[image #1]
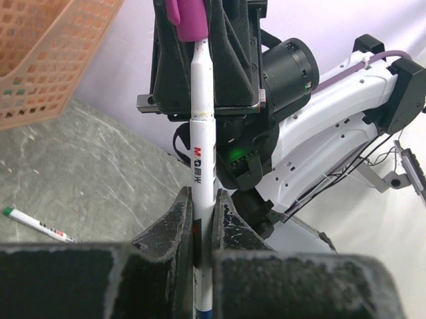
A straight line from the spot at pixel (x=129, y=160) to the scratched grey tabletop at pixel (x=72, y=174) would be 138 mm long.
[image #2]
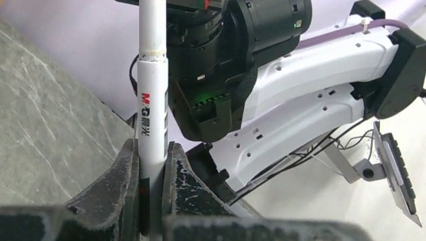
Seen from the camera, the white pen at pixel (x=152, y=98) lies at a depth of 107 mm.
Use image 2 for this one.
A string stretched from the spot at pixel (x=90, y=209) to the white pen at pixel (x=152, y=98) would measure 43 mm.
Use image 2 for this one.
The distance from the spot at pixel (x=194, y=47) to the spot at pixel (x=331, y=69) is 173 mm.
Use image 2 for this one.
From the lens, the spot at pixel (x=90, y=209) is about 74 mm away.
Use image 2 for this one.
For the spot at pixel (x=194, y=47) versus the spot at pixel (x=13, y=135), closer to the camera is the spot at pixel (x=194, y=47).
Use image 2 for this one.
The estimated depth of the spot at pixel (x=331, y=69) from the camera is 361 mm.
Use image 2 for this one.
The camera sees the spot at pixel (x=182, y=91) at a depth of 293 mm.
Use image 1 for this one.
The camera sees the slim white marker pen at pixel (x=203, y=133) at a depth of 109 mm.
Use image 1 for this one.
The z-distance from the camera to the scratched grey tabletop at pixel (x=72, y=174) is 450 mm.
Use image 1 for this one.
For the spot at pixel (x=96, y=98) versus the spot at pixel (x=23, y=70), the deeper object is the spot at pixel (x=96, y=98).
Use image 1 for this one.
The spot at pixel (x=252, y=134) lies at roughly 293 mm from the camera.
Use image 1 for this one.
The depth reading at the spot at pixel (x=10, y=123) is 431 mm.
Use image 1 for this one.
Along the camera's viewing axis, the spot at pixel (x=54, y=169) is 433 mm out.
